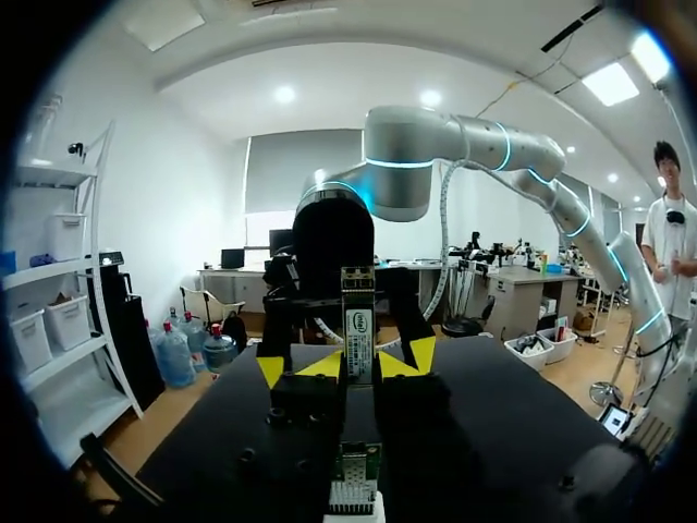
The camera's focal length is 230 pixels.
distance to the spot at pixel (x=281, y=162) minus distance to the spot at pixel (x=535, y=252) (meters) = 0.51
the spot at pixel (x=194, y=315) behind the spot at pixel (x=405, y=114) (depth) (meters) = 1.40
viewer distance to the spot at pixel (x=205, y=130) (meters) = 2.00
the spot at pixel (x=453, y=313) observed depth (meters) = 2.43
the spot at pixel (x=199, y=274) depth estimate (meters) = 2.22
